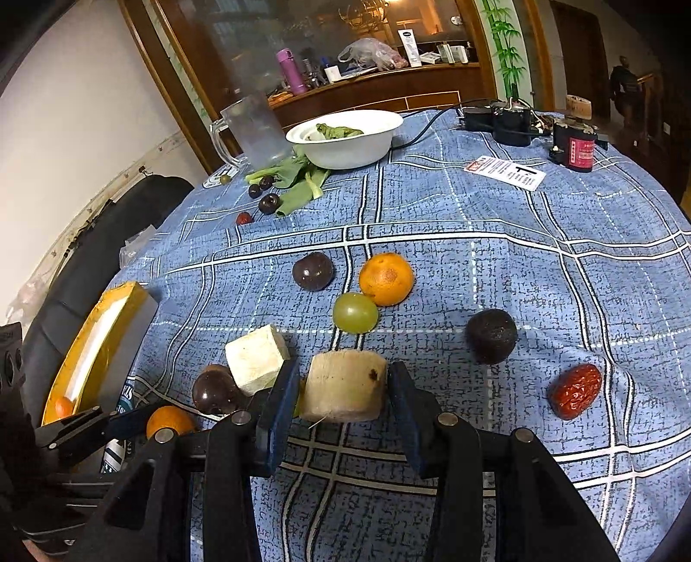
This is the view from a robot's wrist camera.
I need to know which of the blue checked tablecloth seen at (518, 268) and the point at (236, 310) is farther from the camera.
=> The point at (236, 310)
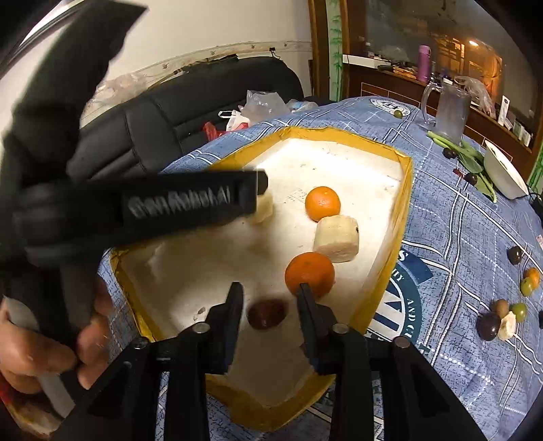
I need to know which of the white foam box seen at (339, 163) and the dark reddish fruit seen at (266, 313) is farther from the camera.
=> The white foam box
